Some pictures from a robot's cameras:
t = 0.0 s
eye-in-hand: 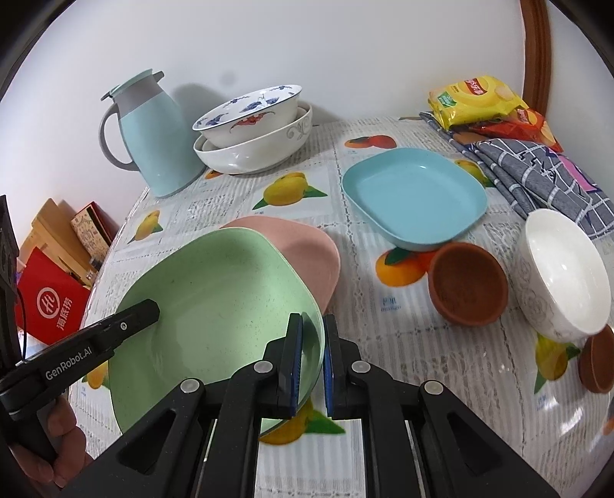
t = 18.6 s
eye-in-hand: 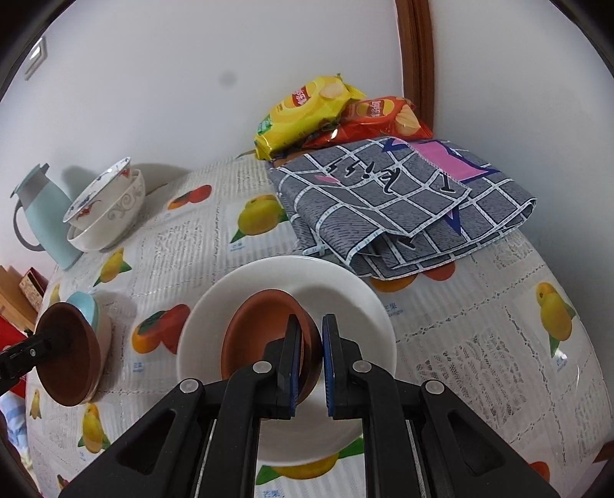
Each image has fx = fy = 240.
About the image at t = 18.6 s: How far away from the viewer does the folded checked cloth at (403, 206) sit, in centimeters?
I'd estimate 20.3 centimetres.
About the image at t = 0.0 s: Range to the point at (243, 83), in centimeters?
The depth is 34.6 centimetres.
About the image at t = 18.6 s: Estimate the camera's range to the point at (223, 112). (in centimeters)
37.0 centimetres.
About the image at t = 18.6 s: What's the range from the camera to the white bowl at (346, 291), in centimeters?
That's 13.8 centimetres.
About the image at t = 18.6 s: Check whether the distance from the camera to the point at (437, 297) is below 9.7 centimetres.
no
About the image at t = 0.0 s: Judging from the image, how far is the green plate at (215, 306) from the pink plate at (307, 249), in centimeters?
It's about 8.4 centimetres.
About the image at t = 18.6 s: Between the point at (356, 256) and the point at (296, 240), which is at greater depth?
Probably the point at (296, 240).
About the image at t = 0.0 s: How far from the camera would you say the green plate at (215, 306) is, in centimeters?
It's roughly 15.4 centimetres from the lens.
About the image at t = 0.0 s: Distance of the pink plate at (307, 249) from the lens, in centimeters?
Maybe 19.0 centimetres.
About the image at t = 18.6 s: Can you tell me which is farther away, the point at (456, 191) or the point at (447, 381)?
The point at (456, 191) is the farther one.
